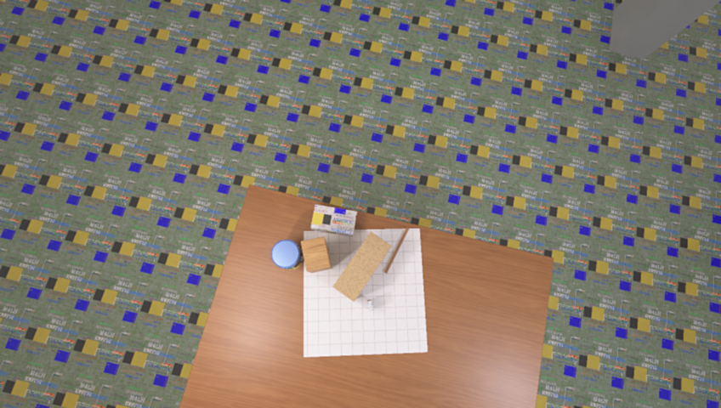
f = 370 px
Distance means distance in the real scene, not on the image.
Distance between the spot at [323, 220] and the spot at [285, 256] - 15.1 centimetres
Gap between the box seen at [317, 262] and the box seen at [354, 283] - 3.2 centimetres
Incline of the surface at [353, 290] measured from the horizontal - 0 deg
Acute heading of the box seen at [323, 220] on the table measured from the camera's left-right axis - 9 deg
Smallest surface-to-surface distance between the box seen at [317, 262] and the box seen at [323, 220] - 2.9 centimetres
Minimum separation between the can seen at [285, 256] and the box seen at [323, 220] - 5.8 centimetres
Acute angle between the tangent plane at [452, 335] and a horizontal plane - 0 deg
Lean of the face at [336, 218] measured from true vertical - 90 deg
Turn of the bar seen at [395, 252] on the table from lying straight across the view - 62 deg
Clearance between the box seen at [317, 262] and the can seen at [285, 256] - 1.1 centimetres
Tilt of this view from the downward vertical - 12 deg
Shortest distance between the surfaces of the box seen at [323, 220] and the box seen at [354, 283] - 3.6 centimetres
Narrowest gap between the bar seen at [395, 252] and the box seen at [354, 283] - 2.0 centimetres
